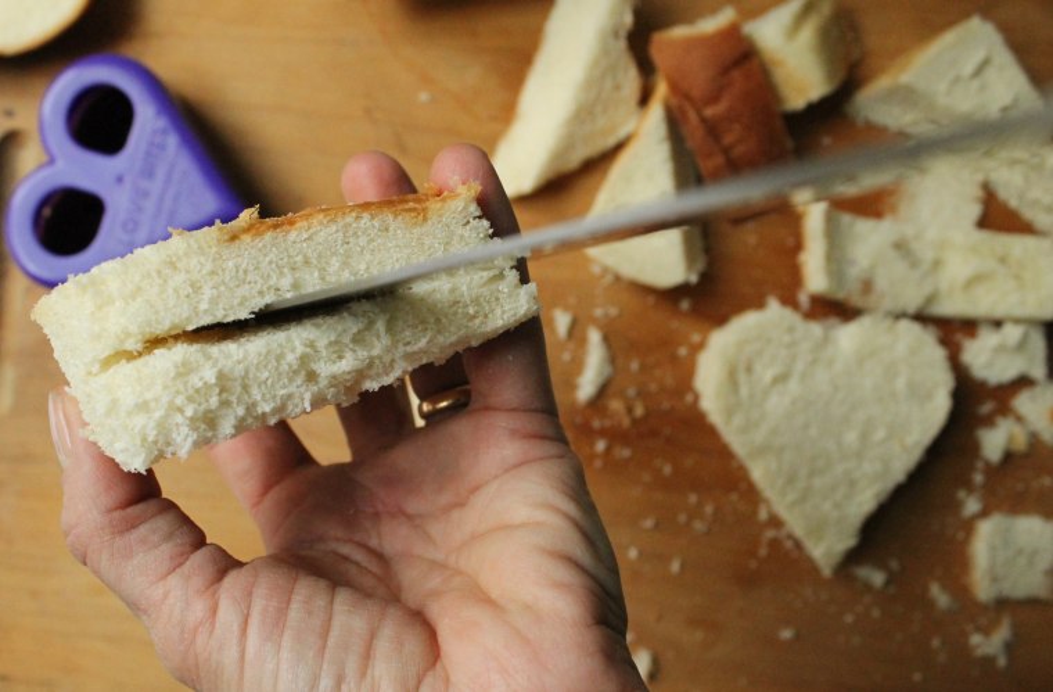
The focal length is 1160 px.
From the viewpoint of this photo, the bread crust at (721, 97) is 10.6 inches away.
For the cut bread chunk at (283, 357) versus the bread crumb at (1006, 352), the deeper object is the bread crumb.
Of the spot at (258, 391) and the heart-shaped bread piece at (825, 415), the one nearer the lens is the spot at (258, 391).
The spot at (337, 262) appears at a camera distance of 7.8 inches.
